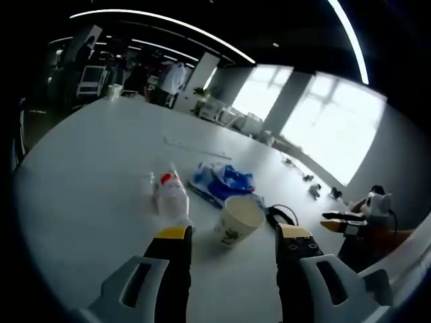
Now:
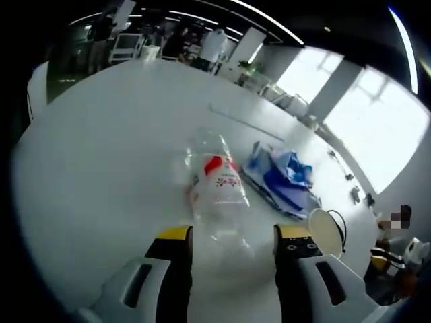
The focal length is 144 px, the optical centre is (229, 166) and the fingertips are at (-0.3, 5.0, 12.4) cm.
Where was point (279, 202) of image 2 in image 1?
[221, 202]
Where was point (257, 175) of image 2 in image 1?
[201, 185]
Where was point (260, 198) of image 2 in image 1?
[205, 201]
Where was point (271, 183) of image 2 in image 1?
[213, 190]
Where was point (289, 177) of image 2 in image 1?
[228, 185]
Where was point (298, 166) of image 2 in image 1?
[238, 175]
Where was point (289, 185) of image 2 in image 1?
[230, 190]
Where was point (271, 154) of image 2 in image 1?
[212, 169]
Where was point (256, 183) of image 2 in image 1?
[200, 190]
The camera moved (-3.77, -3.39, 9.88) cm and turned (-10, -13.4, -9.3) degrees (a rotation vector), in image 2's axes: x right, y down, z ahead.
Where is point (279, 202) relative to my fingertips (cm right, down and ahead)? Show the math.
Match in image 1: (221, 202)
Lens distortion: too large to triangulate
Depth by eye ≈ 23.6 cm
Right of the camera ≈ 8.8 cm
Down from the camera ≈ 6.3 cm
From the fingertips = (right, down, depth) − fingertips = (8.8, 6.3, 23.6) − (-0.3, 5.0, 12.4) = (9.1, 1.3, 11.2) cm
If I closed now, would that point be between the fingertips? no
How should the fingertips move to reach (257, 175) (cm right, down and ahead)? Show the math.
Match in image 1: (201, 185)
Lens distortion: small
With the camera's turn undone = (201, 185) rotated by (10, 13.4, 9.3) degrees = (234, 158)
Parallax in x = 234 − 257 = -23 px
Pixels from centre = 234 − 229 = 5 px
Depth = (focal length × move right − pixels from centre × move ahead) / parallax = (144 × (-3.77) − 5 × 9.88) / (-23) = (-542.88 − 49.4) / (-23) = -592.28 / (-23) = 25.8 cm
Right of the camera = (x − centre x) × depth / focal length = (257 − 229) × 25.8 / 144 = 5.0 cm
Down from the camera = (y − centre y) × depth / focal length = (175 − 166) × 25.8 / 144 = 1.6 cm
From the fingertips = (right, down, depth) − fingertips = (5.0, 1.6, 25.8) − (-0.3, 5.0, 12.4) = (5.3, -3.4, 13.4) cm
If I closed now, would that point be between the fingertips? no
